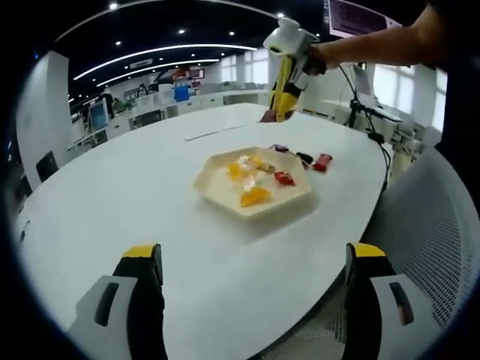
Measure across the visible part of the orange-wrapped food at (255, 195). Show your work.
Physical size ≈ 5.2 cm
Opposite edges: (241, 198), (270, 192)
Size in pixels = √((270 − 241)² + (198 − 192)²) = 30 px
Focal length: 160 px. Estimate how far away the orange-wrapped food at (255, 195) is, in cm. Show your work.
Depth = focal length × physical size ÷ size in pixels = 160 × 5.2 ÷ 30 = 27.7 cm
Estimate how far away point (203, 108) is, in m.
2.39
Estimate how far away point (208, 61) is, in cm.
509.1
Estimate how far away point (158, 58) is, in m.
3.89
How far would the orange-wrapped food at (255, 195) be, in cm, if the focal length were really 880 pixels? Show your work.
Depth = focal length × physical size ÷ size in pixels = 880 × 5.2 ÷ 30 = 152.5 cm
